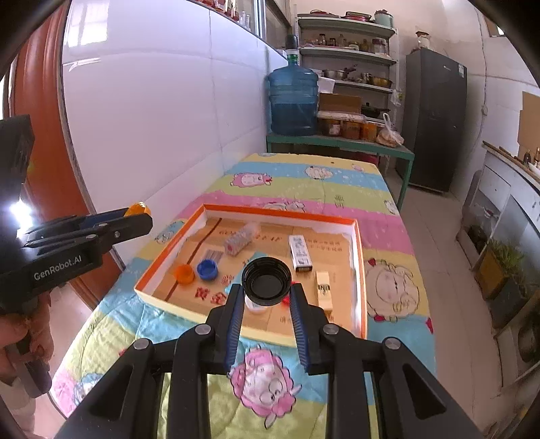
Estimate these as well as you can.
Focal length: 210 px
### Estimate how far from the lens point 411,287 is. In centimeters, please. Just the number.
26

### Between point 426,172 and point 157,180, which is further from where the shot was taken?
point 426,172

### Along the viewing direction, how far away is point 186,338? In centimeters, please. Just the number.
7

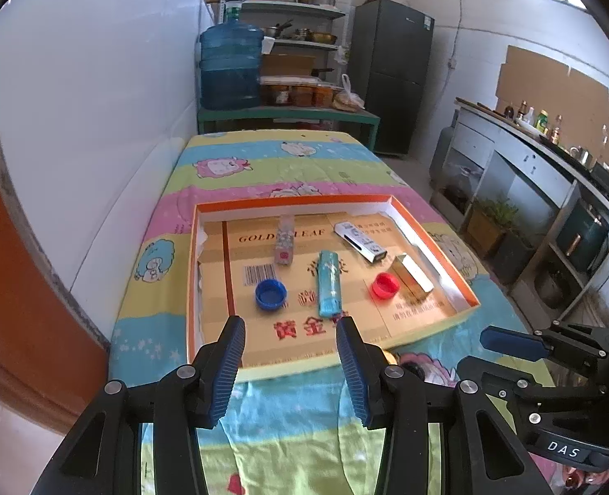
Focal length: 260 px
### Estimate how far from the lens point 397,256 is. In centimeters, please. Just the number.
30

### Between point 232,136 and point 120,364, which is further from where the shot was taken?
point 232,136

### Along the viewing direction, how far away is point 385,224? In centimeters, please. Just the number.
38

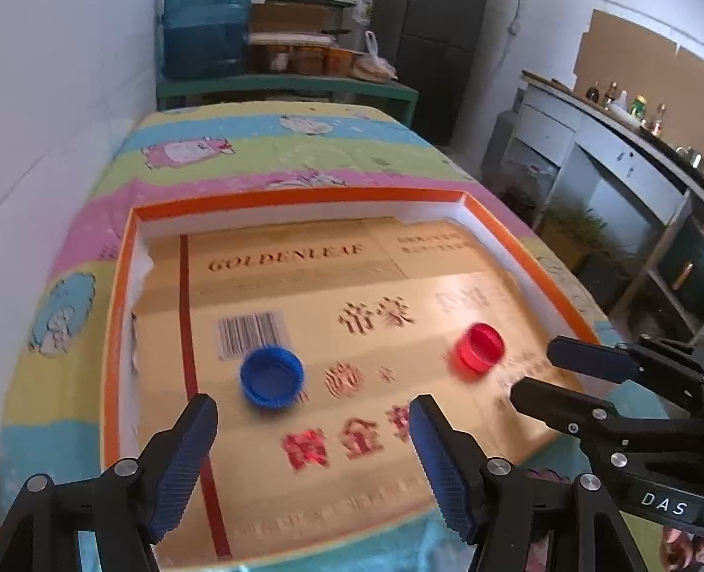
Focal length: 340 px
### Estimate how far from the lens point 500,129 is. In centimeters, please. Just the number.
156

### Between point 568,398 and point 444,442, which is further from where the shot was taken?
point 568,398

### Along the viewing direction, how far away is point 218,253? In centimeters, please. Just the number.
23

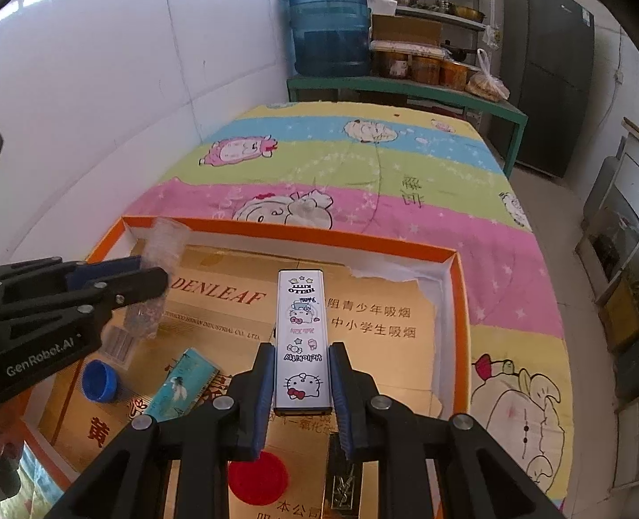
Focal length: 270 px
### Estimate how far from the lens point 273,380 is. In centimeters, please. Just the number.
10

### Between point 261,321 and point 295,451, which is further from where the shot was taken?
point 261,321

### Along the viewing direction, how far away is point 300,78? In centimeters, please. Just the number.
76

